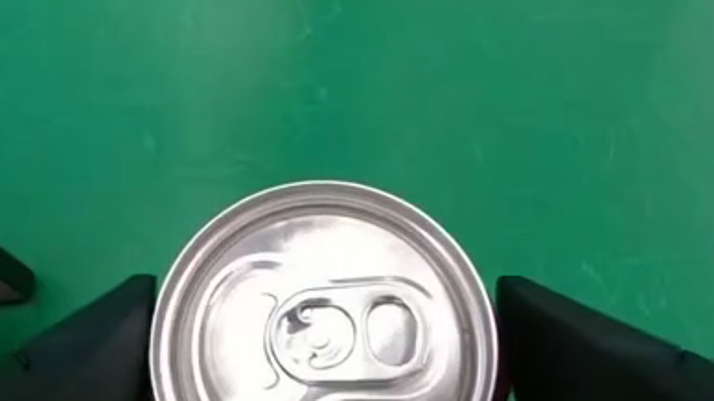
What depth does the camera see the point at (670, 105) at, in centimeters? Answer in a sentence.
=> In this image, the depth of the point at (670, 105) is roughly 26.8 centimeters.
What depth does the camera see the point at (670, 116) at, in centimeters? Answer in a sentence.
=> In this image, the depth of the point at (670, 116) is roughly 26.6 centimeters.
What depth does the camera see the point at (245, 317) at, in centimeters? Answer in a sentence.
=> In this image, the depth of the point at (245, 317) is roughly 9.4 centimeters.
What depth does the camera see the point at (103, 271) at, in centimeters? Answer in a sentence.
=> In this image, the depth of the point at (103, 271) is roughly 22.2 centimeters.
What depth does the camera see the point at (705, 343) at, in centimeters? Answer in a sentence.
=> In this image, the depth of the point at (705, 343) is roughly 22.3 centimeters.
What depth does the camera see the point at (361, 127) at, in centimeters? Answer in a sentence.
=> In this image, the depth of the point at (361, 127) is roughly 25.7 centimeters.
